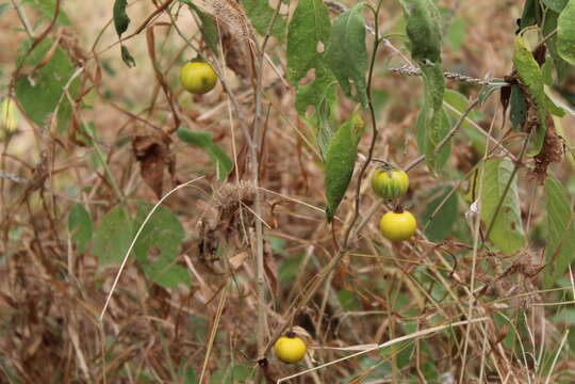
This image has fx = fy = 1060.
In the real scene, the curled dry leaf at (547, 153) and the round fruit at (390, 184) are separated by 130 mm, point to point.
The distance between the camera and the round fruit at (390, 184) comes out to 747 mm.
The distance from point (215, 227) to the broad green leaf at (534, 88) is 273 mm.
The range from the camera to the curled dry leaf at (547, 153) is 789 mm.
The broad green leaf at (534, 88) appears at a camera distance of 739 mm.
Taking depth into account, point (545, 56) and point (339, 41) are 197 mm apart.
